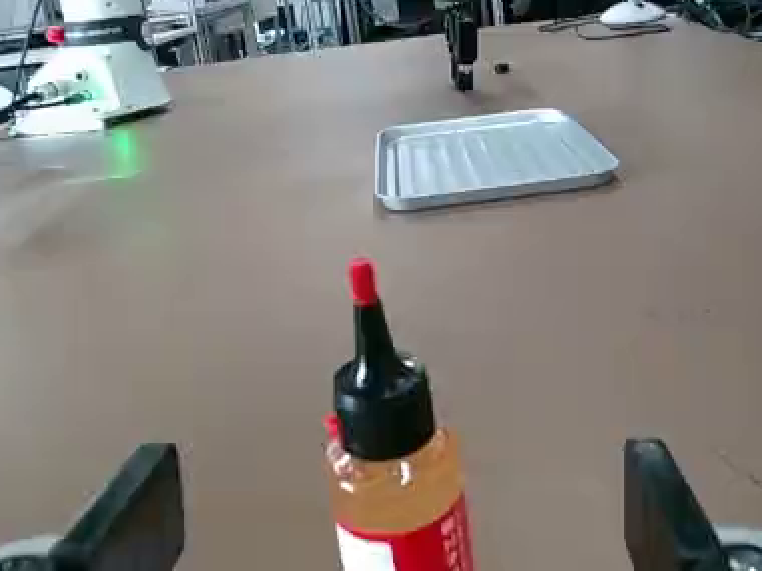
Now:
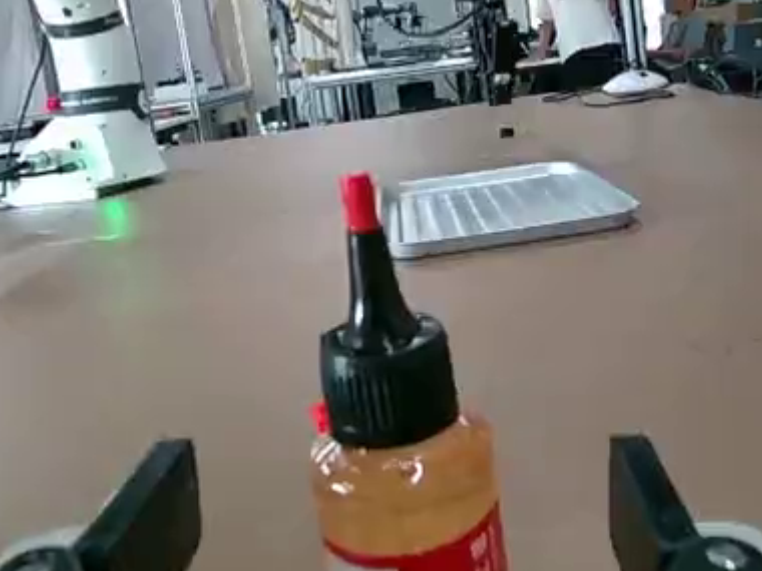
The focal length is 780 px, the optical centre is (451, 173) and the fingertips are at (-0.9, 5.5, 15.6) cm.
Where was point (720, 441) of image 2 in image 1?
[666, 408]
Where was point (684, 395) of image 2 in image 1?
[641, 363]
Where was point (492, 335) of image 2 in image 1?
[474, 293]
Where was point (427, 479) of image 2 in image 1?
[412, 480]
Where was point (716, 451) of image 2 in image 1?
[661, 417]
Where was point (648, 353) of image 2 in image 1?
[614, 319]
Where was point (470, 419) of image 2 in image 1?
[445, 430]
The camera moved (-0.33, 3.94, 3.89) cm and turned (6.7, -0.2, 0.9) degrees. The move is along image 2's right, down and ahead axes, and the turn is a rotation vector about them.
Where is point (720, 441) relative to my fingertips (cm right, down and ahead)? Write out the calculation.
Match in image 1: (666, 408)
Lens distortion: small
Without the rotation = (666, 408) rotated by (-6.7, 0.2, -0.9) degrees = (683, 508)
Shift in y = 508 - 441 = 67 px
Pixels from centre = 508 - 173 = 335 px
Depth = (focal length * move down - pixels from centre * move ahead) / shift = (780 * 3.94 - 335 * 3.89) / 67 = (3073.2 - 1303.15) / 67 = 1770.05 / 67 = 26.4 cm
Right of the camera ~ 9.2 cm
Down from the camera ~ 9.2 cm
From the fingertips = (right, down, depth) - fingertips = (9.2, 9.2, 26.4) - (-0.9, 5.5, 15.6) = (10.1, 3.7, 10.8) cm
Between the fingers? no
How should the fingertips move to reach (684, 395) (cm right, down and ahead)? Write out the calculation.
Match in image 1: (641, 363)
Lens distortion: small
Without the rotation = (641, 363) rotated by (-6.7, 0.2, -0.9) degrees = (655, 460)
Shift in y = 460 - 395 = 65 px
Pixels from centre = 460 - 173 = 287 px
Depth = (focal length * move down - pixels from centre * move ahead) / shift = (780 * 3.94 - 287 * 3.89) / 65 = (3073.2 - 1116.43) / 65 = 1956.77 / 65 = 30.1 cm
Right of the camera = (x - centre x) * depth / focal length = (684 - 451) * 30.1 / 780 = 9.0 cm
Down from the camera = (y - centre y) * depth / focal length = (395 - 173) * 30.1 / 780 = 8.6 cm
From the fingertips = (right, down, depth) - fingertips = (9.0, 8.6, 30.1) - (-0.9, 5.5, 15.6) = (9.9, 3.1, 14.5) cm
Between the fingers? no
